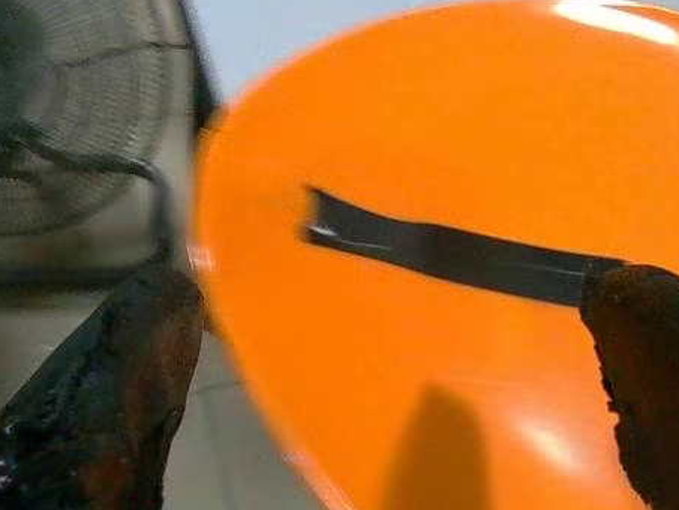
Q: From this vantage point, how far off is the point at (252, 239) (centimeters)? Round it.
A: 14
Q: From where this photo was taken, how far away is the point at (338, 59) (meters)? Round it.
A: 0.17
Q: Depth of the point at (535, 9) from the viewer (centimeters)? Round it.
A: 20
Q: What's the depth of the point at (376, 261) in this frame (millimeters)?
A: 148
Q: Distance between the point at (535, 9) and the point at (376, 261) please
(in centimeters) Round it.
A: 12
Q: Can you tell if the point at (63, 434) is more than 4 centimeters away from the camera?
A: Yes
